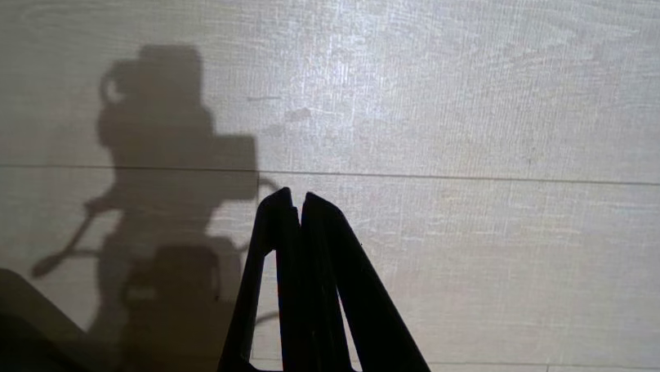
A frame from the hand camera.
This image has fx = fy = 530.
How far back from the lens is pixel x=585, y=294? The depth is 56.5 cm.
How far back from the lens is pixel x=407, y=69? The depth is 49.8 cm.
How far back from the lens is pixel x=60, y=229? The depth is 48.0 cm.
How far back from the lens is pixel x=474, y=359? The depth is 56.4 cm.
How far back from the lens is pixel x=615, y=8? The depth is 51.2 cm.
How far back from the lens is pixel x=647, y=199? The depth is 55.3 cm.
